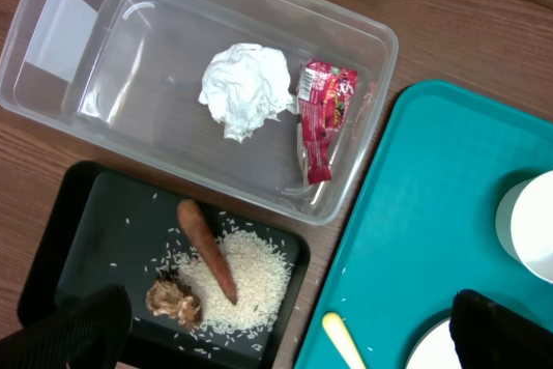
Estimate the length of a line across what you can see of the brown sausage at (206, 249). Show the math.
Actual span ≈ 12.5 cm
Edge pixels: (182, 201), (233, 303)
Apparent span = √((233 − 182)² + (303 − 201)²) = 114 px
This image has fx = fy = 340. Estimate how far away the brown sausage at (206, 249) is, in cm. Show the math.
Distance = focal length × actual span / apparent span = 340 × 12.5 / 114 = 37.3 cm
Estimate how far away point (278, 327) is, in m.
0.381
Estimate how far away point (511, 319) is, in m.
0.073
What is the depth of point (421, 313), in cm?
39.1
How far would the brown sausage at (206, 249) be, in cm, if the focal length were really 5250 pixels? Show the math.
Distance = focal length × actual span / apparent span = 5250 × 12.5 / 114 = 575.7 cm
